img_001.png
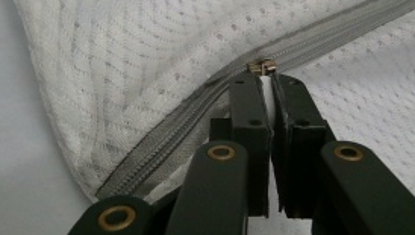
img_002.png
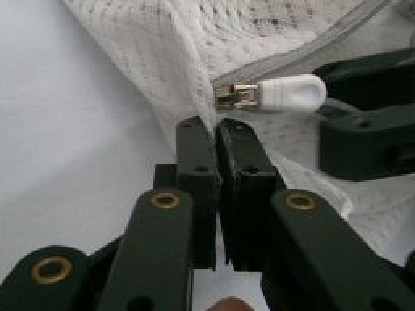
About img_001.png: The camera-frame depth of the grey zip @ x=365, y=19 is 13.6cm.
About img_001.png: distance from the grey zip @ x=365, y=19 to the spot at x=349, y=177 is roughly 10.0cm
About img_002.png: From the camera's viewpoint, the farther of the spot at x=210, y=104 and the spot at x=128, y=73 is the spot at x=128, y=73.
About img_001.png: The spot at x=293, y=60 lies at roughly 12.5cm from the camera.
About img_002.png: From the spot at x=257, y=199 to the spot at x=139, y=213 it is 2.7cm.
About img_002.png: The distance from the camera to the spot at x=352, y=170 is 10.5cm.
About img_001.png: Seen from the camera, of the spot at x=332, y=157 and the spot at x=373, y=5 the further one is the spot at x=373, y=5.
